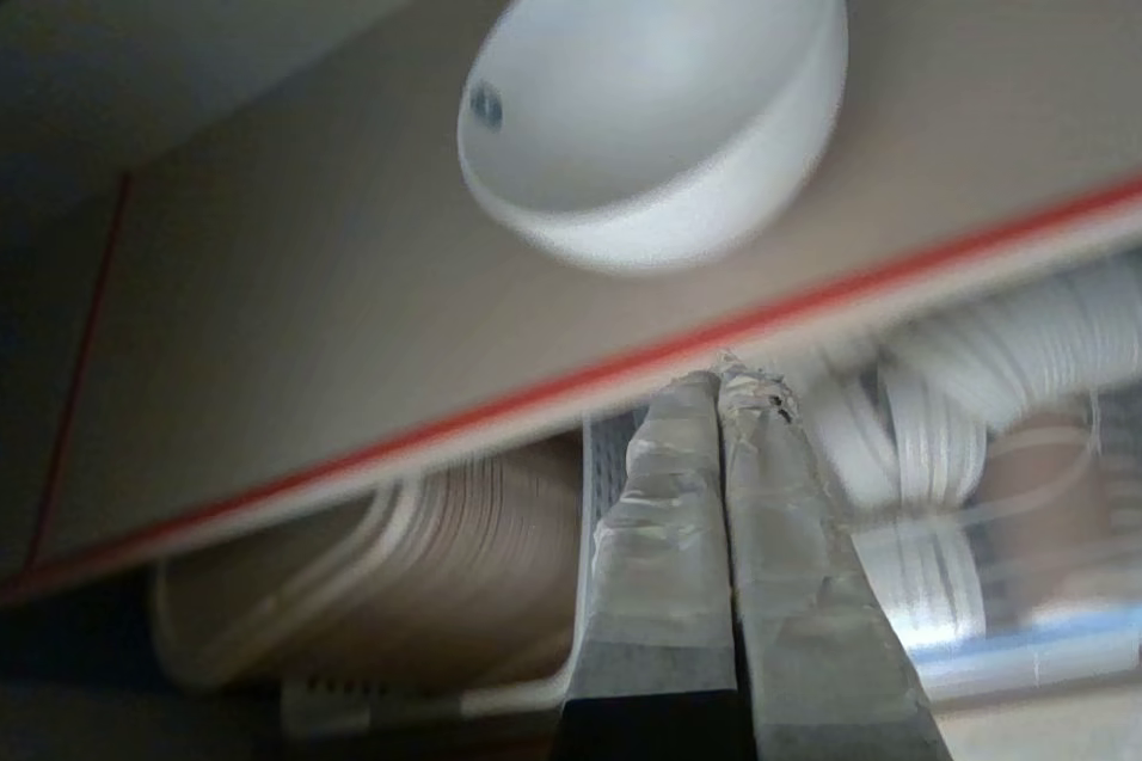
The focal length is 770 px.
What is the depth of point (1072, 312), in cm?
40.2
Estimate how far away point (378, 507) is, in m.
0.411
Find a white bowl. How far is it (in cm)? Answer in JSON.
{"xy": [646, 111], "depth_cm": 25.9}
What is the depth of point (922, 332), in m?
0.438
